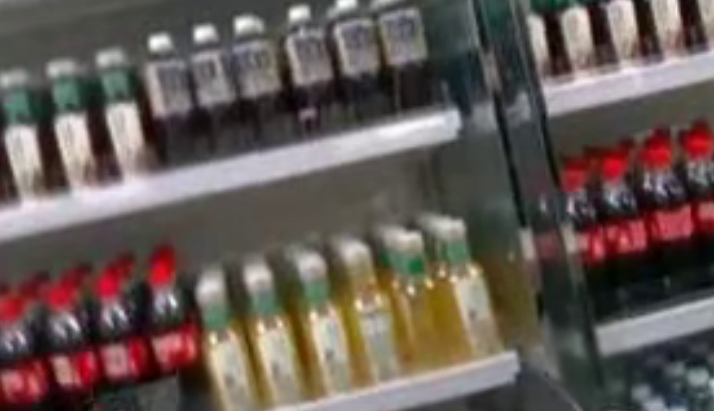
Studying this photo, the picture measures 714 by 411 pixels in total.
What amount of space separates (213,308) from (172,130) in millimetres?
263

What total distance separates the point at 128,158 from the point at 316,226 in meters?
0.401

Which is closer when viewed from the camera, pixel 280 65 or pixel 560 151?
pixel 280 65

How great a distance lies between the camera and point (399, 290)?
1.264 meters

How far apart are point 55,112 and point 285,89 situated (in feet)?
1.099

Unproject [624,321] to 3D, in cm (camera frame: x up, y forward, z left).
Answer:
(-16.6, 125.2, -38.1)

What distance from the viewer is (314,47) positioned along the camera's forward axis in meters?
1.248

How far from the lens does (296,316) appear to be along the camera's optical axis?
1248mm

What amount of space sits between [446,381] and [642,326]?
295mm

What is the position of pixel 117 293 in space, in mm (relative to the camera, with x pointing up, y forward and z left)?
(-125, 1200, 342)

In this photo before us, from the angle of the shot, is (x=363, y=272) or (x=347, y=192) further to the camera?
(x=347, y=192)

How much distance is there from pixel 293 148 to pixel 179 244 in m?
0.382

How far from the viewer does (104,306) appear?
1187 millimetres

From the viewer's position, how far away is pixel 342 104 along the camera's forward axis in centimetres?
127.8

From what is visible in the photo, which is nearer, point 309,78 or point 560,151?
point 309,78

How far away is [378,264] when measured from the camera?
1303mm

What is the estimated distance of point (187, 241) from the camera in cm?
148.9

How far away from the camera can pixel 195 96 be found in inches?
48.42

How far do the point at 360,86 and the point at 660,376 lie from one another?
27.38 inches

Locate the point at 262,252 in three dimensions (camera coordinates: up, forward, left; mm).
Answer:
(-81, 1489, 167)

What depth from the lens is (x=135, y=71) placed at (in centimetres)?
122.0
